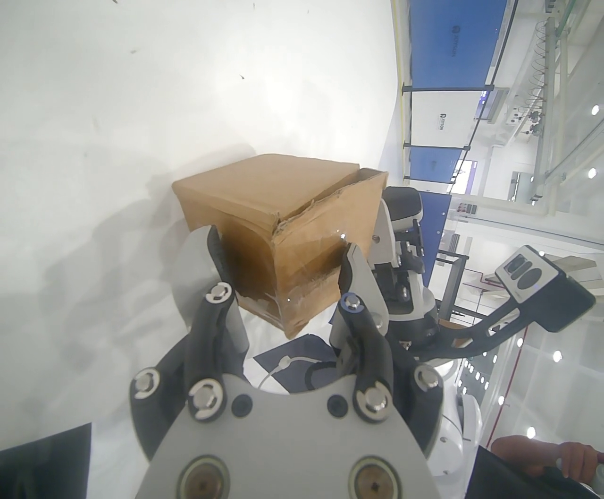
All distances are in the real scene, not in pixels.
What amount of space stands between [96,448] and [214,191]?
0.591 m

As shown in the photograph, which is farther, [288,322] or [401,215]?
[401,215]

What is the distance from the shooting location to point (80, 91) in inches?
3.30

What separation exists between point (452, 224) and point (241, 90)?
6077mm

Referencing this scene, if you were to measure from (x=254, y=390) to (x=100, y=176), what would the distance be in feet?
0.366

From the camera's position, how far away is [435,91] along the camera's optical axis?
9.945 feet

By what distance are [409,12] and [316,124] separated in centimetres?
345.8

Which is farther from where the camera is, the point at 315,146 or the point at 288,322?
the point at 315,146

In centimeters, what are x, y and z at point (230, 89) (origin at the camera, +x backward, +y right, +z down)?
(-14.5, -4.2, -10.5)

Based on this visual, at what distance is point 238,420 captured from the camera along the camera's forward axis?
0.056 metres

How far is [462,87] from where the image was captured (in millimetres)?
2800

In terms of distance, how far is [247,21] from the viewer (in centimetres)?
14.1

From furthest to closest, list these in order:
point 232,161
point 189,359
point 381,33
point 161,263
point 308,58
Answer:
1. point 381,33
2. point 308,58
3. point 232,161
4. point 161,263
5. point 189,359

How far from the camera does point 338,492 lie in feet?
0.146

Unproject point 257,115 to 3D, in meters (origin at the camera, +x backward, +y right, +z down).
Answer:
(-0.172, -0.027, -0.103)

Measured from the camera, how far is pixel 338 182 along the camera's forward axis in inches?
4.76

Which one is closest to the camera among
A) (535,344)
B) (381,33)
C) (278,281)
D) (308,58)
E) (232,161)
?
(278,281)

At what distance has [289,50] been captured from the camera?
18.3cm

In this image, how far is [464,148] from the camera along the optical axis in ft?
12.140

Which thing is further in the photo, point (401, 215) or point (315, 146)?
point (315, 146)

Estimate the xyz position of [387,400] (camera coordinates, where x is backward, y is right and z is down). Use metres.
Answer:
(-0.060, 0.026, 0.041)

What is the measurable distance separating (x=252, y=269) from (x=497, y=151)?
709.3 cm

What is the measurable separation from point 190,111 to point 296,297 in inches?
4.75
